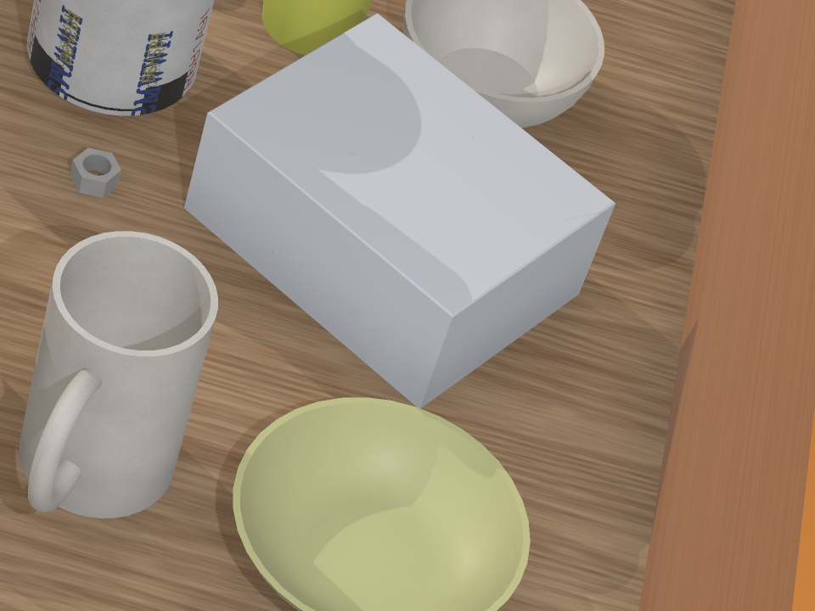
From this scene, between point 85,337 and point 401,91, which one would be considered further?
point 401,91

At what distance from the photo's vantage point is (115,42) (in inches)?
50.95

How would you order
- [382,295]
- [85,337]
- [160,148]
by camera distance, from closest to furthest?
[85,337]
[382,295]
[160,148]

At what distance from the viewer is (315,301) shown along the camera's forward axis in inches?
50.09

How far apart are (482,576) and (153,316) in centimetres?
17.2

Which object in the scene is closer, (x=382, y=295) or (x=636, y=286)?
(x=382, y=295)

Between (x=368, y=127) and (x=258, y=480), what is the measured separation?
0.596 feet

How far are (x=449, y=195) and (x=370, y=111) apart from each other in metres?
0.057

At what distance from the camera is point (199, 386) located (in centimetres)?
123.9

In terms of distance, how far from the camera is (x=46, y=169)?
1.304 m

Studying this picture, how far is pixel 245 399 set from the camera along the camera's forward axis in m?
1.240

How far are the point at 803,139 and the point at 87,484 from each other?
1.046 ft

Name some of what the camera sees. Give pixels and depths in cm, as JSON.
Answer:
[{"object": "bowl", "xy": [379, 511], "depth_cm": 121.1}, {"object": "mug", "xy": [110, 389], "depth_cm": 112.1}]

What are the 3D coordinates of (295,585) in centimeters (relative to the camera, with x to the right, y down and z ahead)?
(-4.6, 11.4, 117.0)

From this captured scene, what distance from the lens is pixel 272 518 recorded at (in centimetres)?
118.8

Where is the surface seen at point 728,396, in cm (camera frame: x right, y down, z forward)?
(12.7, 3.6, 114.3)

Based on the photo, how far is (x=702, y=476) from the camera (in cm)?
115.0

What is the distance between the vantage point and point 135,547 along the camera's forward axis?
117.4cm
